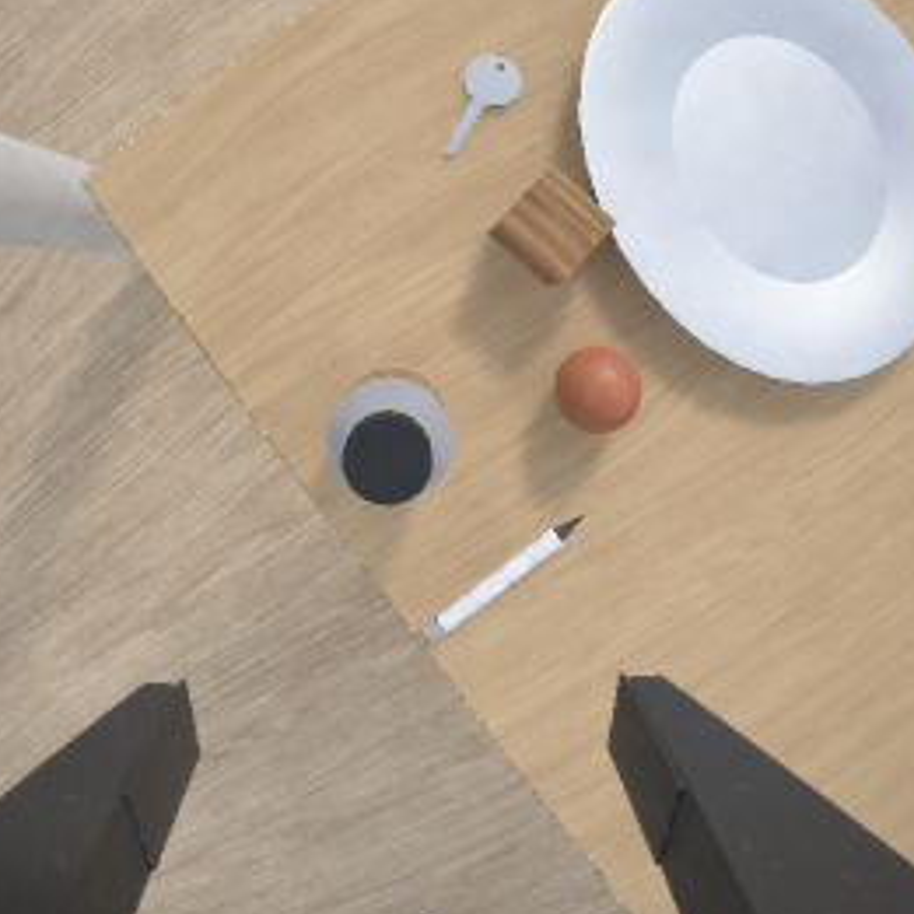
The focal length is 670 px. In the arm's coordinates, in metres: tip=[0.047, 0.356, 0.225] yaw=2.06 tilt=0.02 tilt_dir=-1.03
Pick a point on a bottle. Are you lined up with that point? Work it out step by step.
Bottle: at (390, 442)
Where the gripper would land: (407, 479)
Error right in the picture ≈ -0.005 m
Error up in the picture ≈ 0.012 m
Picture right, in the arm's axes = (cos(yaw), sin(yaw)) = (cos(2.06), sin(2.06)) = (-0.470, 0.883)
Picture up, in the arm's axes = (-sin(yaw), cos(yaw)) = (-0.883, -0.470)
Move = error right * picture right + error up * picture up = -0.005 * (-0.470, 0.883) + 0.012 * (-0.883, -0.470) = (-0.008, -0.010) m
Goal = tip + move = (0.047, 0.356) + (-0.008, -0.010) = (0.039, 0.346) m
Length of the move = sqrt((-0.008)^2 + (-0.010)^2) = 0.013 m
Lined up (within 0.02 m)? 0.013 < 0.02, so yes
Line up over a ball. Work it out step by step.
Ball: at (597, 390)
Where the gripper would land: (407, 479)
Error right in the picture ≈ 0.079 m
Error up in the picture ≈ 0.023 m
Picture right, in the arm's axes = (cos(yaw), sin(yaw)) = (cos(2.06), sin(2.06)) = (-0.470, 0.883)
Picture up, in the arm's axes = (-sin(yaw), cos(yaw)) = (-0.883, -0.470)
Move = error right * picture right + error up * picture up = 0.079 * (-0.470, 0.883) + 0.023 * (-0.883, -0.470) = (-0.057, 0.059) m
Goal = tip + move = (0.047, 0.356) + (-0.057, 0.059) = (-0.010, 0.415) m
Length of the move = sqrt((-0.057)^2 + 0.059^2) = 0.082 m
Lined up to begin with (within 0.02 m)? 0.082 >= 0.02, so no
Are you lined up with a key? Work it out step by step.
Key: at (485, 92)
Where the gripper would land: (407, 479)
Error right in the picture ≈ 0.038 m
Error up in the picture ≈ 0.158 m
Picture right, in the arm's axes = (cos(yaw), sin(yaw)) = (cos(2.06), sin(2.06)) = (-0.470, 0.883)
Picture up, in the arm's axes = (-sin(yaw), cos(yaw)) = (-0.883, -0.470)
Move = error right * picture right + error up * picture up = 0.038 * (-0.470, 0.883) + 0.158 * (-0.883, -0.470) = (-0.157, -0.041) m
Goal = tip + move = (0.047, 0.356) + (-0.157, -0.041) = (-0.110, 0.315) m
Length of the move = sqrt((-0.157)^2 + (-0.041)^2) = 0.162 m
Lined up (within 0.02 m)? 0.162 >= 0.02, so no
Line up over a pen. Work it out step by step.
Pen: at (499, 579)
Where the gripper would land: (407, 479)
Error right in the picture ≈ 0.044 m
Error up in the picture ≈ -0.074 m
Picture right, in the arm's axes = (cos(yaw), sin(yaw)) = (cos(2.06), sin(2.06)) = (-0.470, 0.883)
Picture up, in the arm's axes = (-sin(yaw), cos(yaw)) = (-0.883, -0.470)
Move = error right * picture right + error up * picture up = 0.044 * (-0.470, 0.883) + (-0.074) * (-0.883, -0.470) = (0.045, 0.074) m
Goal = tip + move = (0.047, 0.356) + (0.045, 0.074) = (0.092, 0.430) m
Length of the move = sqrt(0.045^2 + 0.074^2) = 0.087 m
Lined up to begin with (within 0.02 m)? 0.087 >= 0.02, so no
